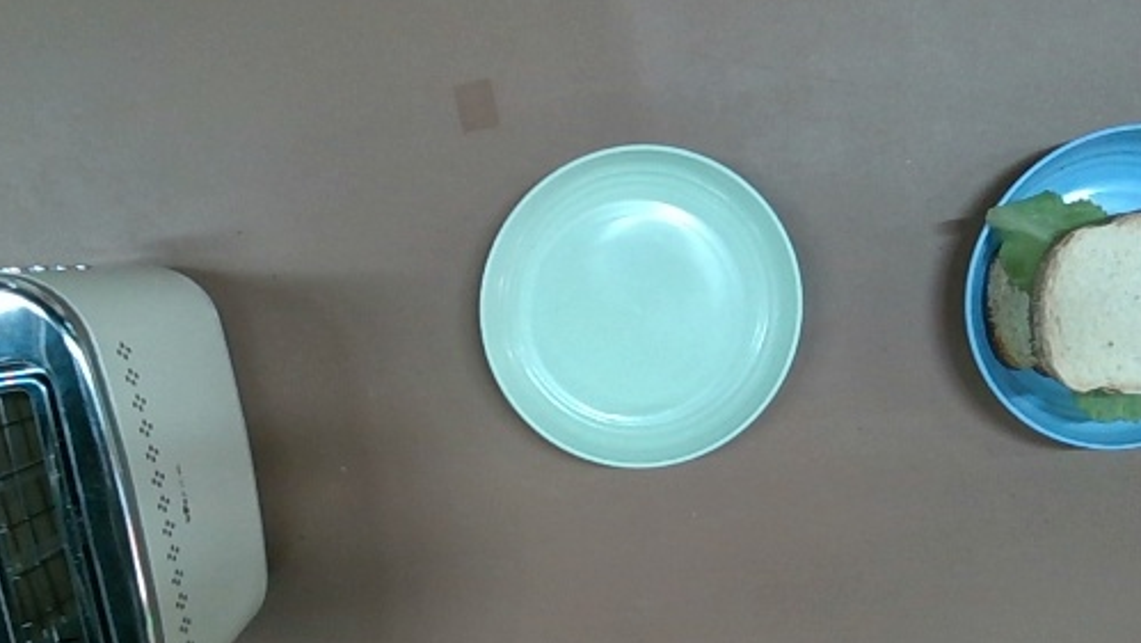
If the toaster is struck on the side facing toward the sandwich, which way does it get knocked from the camera's view, right or left?
left
Which half of a mirrored copy of this photo contains the sandwich, left or right?
left
